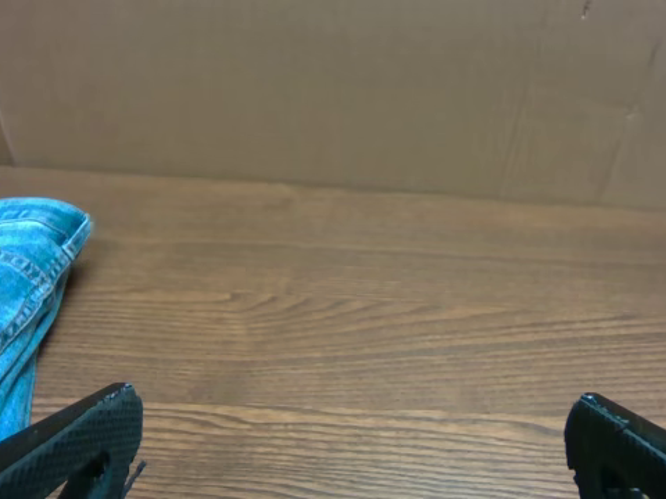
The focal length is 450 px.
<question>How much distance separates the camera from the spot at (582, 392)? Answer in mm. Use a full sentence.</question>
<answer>In this image, the depth of the spot at (582, 392) is roughly 316 millimeters.</answer>
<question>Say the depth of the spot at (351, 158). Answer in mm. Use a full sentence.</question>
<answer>The spot at (351, 158) is at a depth of 597 millimeters.</answer>
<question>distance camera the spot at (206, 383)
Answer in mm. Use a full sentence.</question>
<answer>The spot at (206, 383) sits 312 millimeters from the camera.</answer>
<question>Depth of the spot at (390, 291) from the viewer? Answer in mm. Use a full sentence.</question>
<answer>Seen from the camera, the spot at (390, 291) lies at a depth of 413 millimeters.</answer>
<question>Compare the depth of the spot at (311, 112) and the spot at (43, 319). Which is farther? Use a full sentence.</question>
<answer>Given the spot at (311, 112) and the spot at (43, 319), the farther one from the lens is the spot at (311, 112).</answer>
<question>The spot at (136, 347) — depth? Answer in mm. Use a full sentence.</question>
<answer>The spot at (136, 347) is at a depth of 338 millimeters.</answer>
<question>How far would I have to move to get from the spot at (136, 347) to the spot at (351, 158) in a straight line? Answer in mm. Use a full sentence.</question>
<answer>A string stretched from the spot at (136, 347) to the spot at (351, 158) would measure 364 millimeters.</answer>
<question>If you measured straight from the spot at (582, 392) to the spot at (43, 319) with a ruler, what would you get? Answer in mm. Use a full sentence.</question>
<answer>Taking depth into account, the spot at (582, 392) and the spot at (43, 319) are 392 millimeters apart.</answer>
